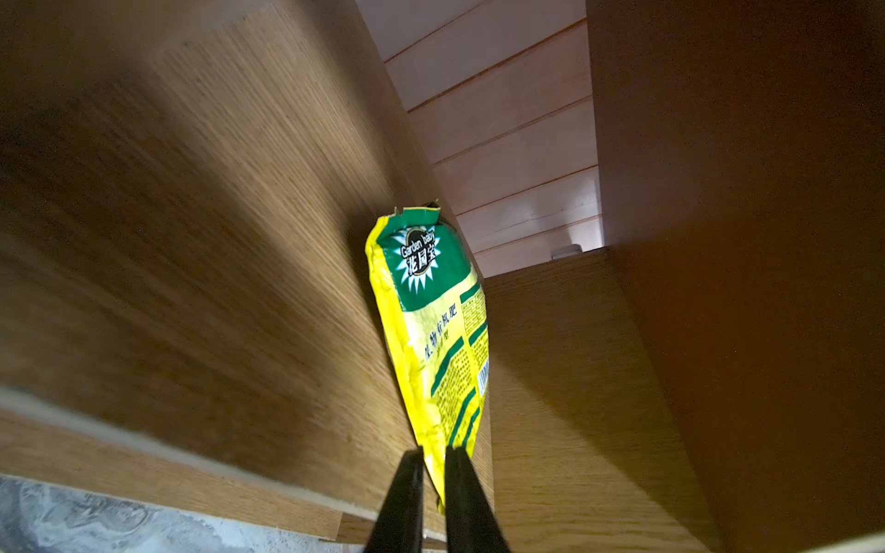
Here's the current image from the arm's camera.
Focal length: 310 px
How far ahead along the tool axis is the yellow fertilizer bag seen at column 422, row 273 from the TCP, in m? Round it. 0.07 meters
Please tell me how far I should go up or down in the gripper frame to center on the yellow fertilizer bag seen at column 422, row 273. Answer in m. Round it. up by 0.03 meters
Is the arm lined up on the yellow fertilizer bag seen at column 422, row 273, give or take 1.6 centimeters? no
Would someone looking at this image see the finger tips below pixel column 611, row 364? yes
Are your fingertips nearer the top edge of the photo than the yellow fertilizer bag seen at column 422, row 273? no
